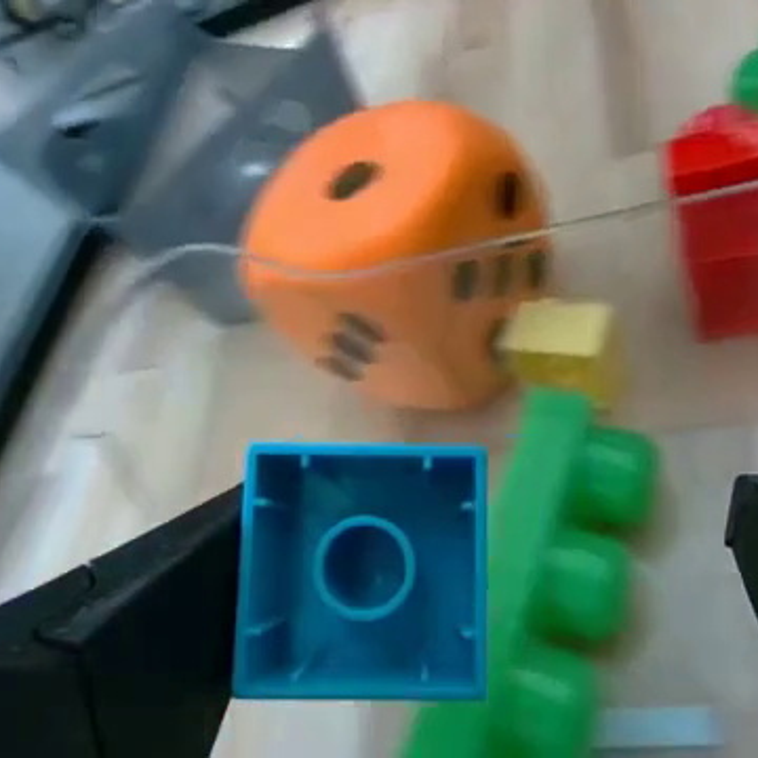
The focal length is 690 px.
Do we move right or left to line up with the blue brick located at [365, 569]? Left.
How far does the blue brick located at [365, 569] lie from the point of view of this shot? 9.3 centimetres.
